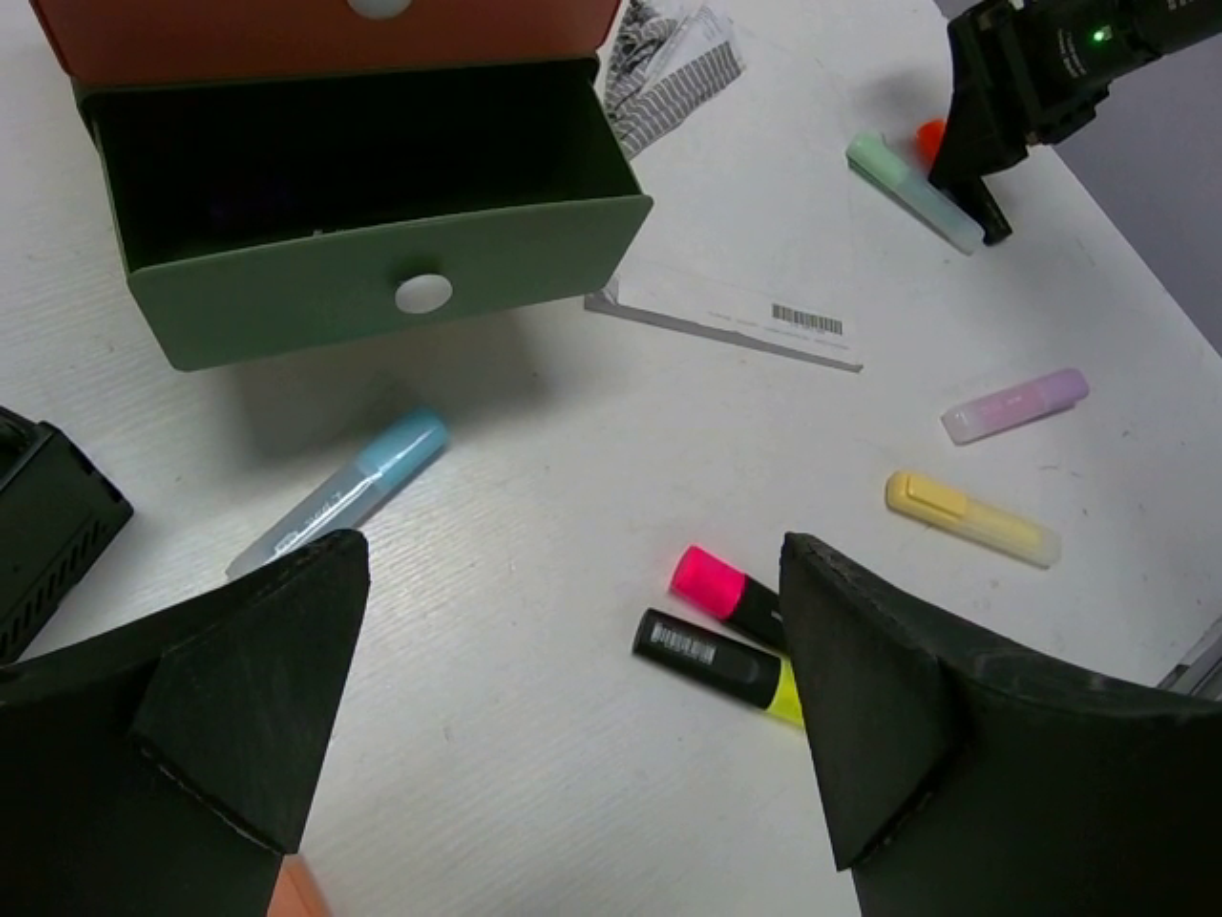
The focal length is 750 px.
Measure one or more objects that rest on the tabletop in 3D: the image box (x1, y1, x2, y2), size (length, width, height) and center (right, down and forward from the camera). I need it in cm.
1. yellow highlighter: [886, 472, 1062, 569], [11.9, 2.2, 1.6], [21.8, 3.9, 45.3] cm

